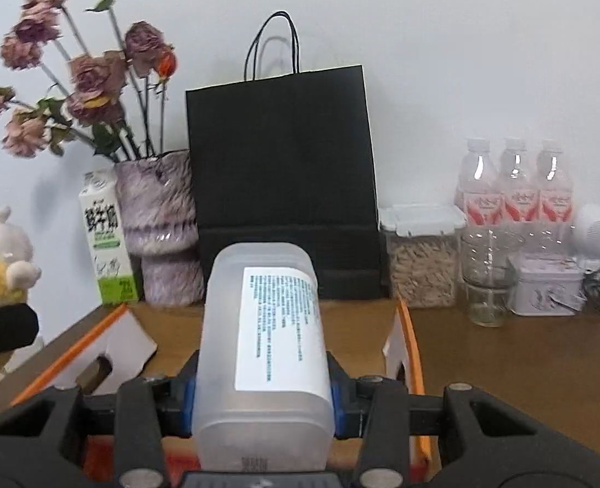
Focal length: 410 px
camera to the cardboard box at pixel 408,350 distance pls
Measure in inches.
Around 13 inches.

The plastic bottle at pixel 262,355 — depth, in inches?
Around 4 inches.

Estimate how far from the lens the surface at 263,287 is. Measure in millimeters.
Around 128 millimeters.

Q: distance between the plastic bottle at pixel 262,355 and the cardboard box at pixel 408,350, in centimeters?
Around 27 centimeters.

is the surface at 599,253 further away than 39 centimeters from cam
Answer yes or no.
Yes.

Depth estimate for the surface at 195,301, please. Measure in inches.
Around 25 inches.

